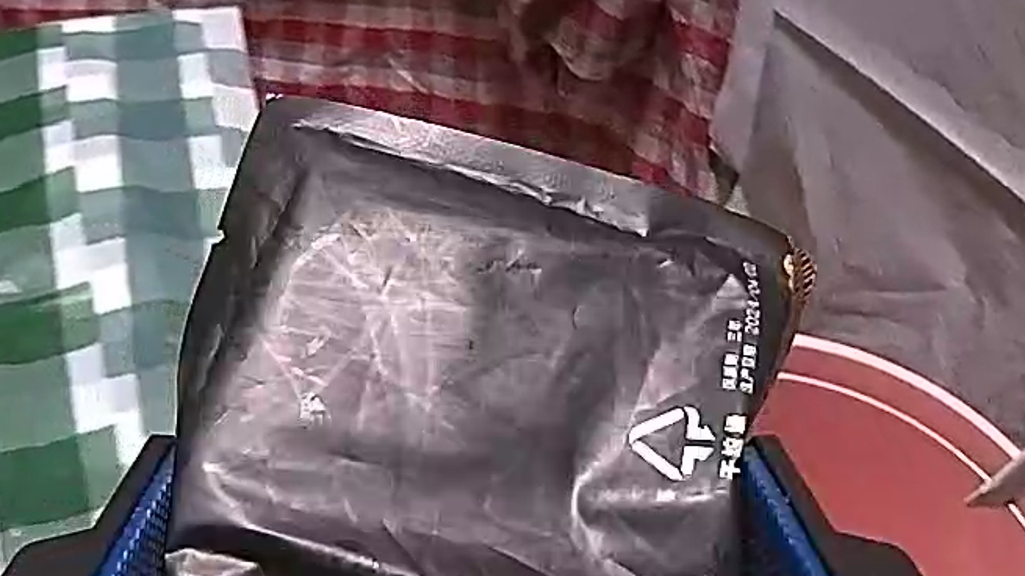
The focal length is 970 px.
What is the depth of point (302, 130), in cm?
13.3
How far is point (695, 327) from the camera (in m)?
0.122
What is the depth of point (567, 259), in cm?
12.5
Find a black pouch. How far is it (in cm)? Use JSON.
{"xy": [470, 374], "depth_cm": 11.5}
